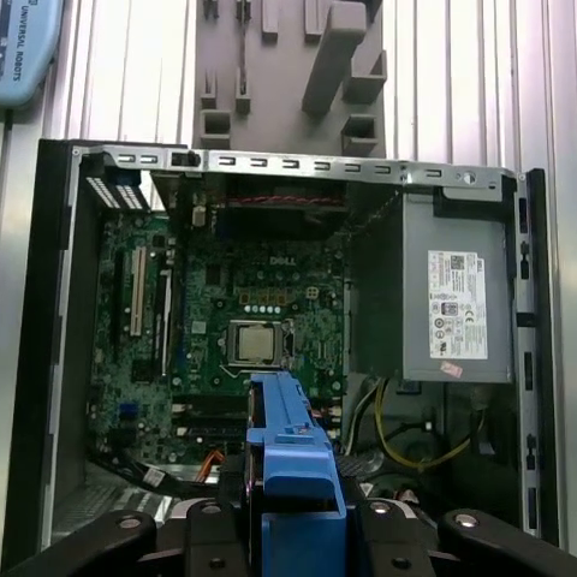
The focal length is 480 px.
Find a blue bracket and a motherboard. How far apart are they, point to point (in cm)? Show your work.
Blue bracket: pixel (302, 543), depth ≈ 11.6 cm
Motherboard: pixel (201, 311), depth ≈ 47.4 cm
Offset in the image plane ≈ 7.9 cm
Depth offset = 47.4 - 11.6 = 35.8 cm
Straight-line distance = √(offset in the image plane² + depth offset²) = √(7.9² + 35.8²) = 36.7 cm
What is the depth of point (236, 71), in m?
0.51
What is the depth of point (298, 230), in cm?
40.4
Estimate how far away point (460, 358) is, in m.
0.34
